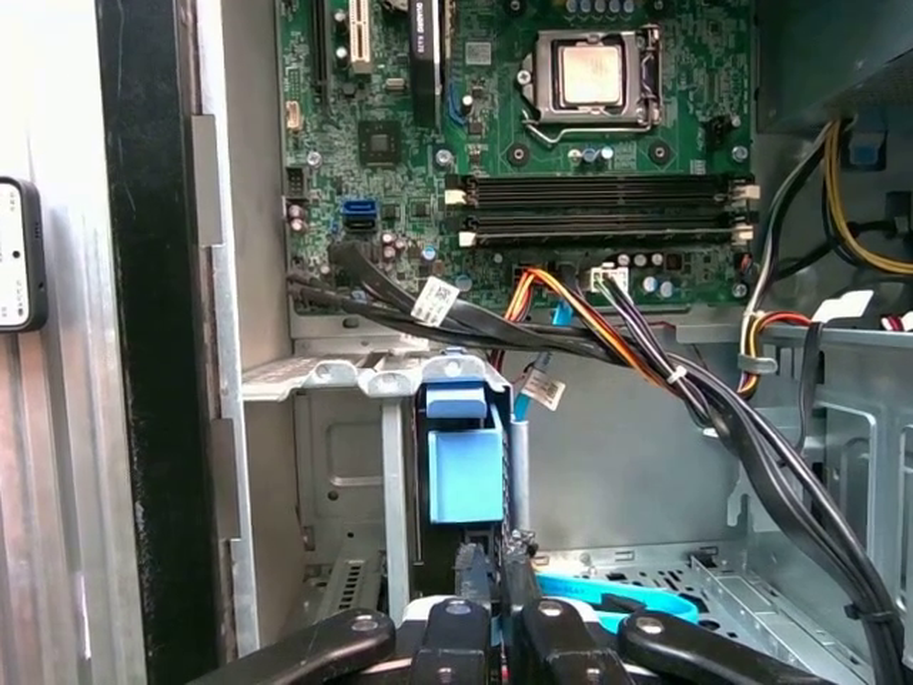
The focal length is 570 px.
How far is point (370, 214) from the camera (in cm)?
28.0
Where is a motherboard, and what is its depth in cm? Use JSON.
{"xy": [471, 139], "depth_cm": 29.0}
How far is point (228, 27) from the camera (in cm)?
21.8
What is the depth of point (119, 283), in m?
0.134
